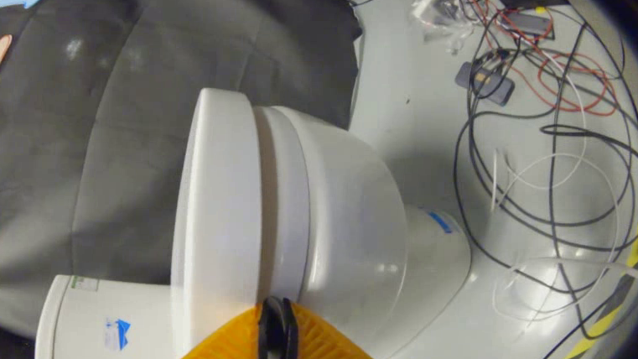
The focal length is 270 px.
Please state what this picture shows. The picture shows a white toilet seen sideways between a dark sheet and a pale floor strewn with cables, with part of an orange gripper in view.
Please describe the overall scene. A white toilet appears sideways in the view, standing in front of a dark sheet of material with visible creases. Tangled black, red and white cables lie on the pale floor nearby. Part of an orange and black gripper is visible at the bottom edge.
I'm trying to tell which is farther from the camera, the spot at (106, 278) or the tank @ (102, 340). The spot at (106, 278) sits farther back.
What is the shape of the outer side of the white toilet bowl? Rounded and curved
